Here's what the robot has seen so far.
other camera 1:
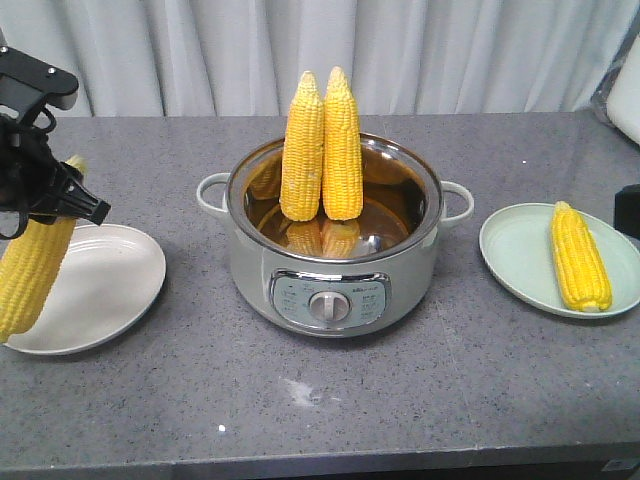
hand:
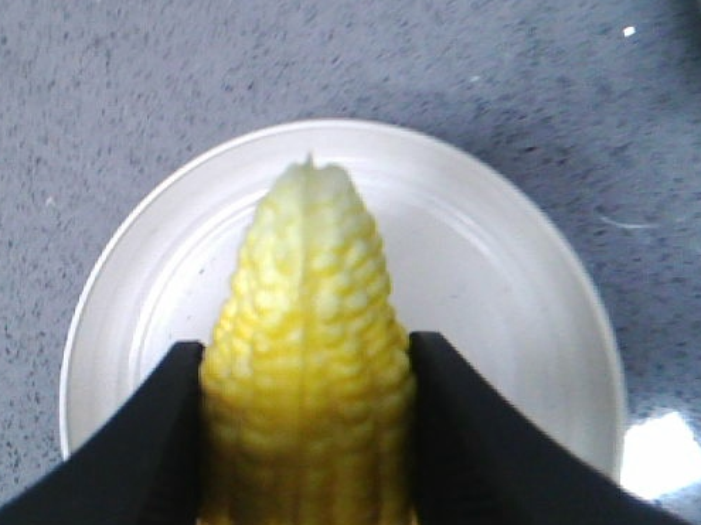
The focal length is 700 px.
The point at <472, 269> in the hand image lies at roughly 255 millimetres from the camera.
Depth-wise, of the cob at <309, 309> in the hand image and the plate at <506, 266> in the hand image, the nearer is the cob.
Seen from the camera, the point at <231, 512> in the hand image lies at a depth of 109 millimetres.
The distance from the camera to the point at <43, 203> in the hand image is 295 millimetres.
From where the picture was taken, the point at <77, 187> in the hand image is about 294 millimetres away.
